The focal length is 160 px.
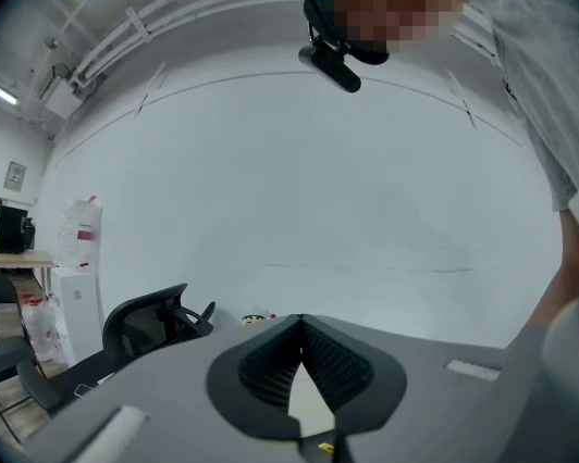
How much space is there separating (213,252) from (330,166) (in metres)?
0.617

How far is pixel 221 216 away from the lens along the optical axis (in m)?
0.680

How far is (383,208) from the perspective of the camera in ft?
2.031

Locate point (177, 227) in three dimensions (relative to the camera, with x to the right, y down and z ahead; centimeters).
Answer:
(-52.7, -1.9, 69.8)

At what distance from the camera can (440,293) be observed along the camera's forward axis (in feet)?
1.779

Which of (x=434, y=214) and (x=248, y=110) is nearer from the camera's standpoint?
(x=434, y=214)

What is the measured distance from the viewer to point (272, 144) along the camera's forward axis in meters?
0.702

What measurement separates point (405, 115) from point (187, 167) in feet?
3.889

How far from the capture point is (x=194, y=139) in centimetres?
75.4

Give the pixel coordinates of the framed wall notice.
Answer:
(15, 175)

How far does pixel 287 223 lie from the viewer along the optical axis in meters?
0.647

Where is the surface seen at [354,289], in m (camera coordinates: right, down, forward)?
(0.251, 0.228, 0.588)

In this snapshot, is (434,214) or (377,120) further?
(377,120)

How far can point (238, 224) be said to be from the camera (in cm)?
66.7

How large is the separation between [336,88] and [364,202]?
0.688 meters

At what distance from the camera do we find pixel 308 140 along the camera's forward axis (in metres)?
0.688

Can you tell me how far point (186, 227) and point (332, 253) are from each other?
652 millimetres

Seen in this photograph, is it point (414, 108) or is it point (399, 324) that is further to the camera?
point (414, 108)
